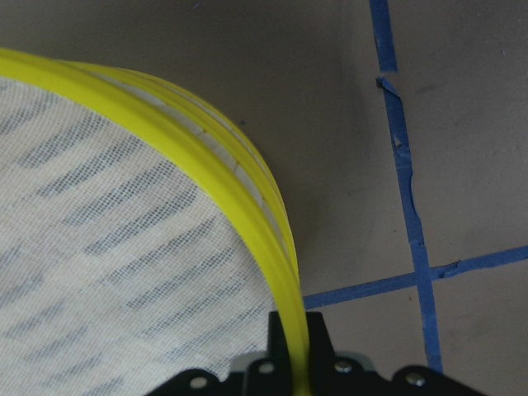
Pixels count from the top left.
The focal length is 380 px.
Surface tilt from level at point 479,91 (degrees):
0
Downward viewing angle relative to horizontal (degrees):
76
